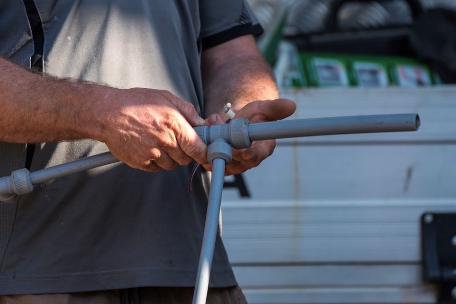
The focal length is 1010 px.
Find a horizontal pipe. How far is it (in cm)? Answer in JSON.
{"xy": [334, 126], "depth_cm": 111.7}
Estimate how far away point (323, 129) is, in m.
1.122
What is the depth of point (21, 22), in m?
1.269
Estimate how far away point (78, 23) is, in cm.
129.8
